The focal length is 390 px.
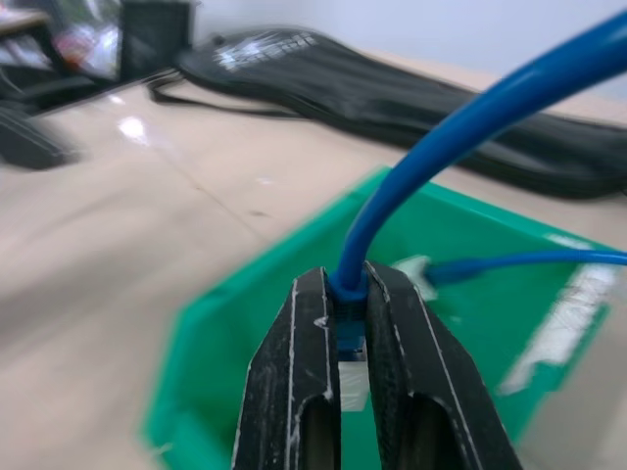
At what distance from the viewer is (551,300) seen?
186 millimetres

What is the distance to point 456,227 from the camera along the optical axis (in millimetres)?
215

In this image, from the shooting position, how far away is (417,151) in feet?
0.209

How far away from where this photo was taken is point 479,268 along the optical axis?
20.4cm

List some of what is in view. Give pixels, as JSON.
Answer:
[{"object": "blue cable", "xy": [460, 127]}]

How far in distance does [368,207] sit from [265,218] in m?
0.281

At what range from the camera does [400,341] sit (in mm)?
65

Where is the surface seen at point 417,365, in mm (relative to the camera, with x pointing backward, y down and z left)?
(-61, 21, -17)

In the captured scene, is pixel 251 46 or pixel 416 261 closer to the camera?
pixel 416 261

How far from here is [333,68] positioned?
574 mm

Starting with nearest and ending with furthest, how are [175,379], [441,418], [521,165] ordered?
[441,418], [175,379], [521,165]

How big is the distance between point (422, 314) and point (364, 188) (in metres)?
0.169

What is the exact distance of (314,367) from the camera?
0.061 metres

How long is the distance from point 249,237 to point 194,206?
8.1cm

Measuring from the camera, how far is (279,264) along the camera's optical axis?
196 mm

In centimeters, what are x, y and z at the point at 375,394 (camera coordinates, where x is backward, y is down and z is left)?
(-7.3, 3.0, -1.3)

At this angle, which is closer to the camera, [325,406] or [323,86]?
[325,406]

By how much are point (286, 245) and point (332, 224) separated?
29mm
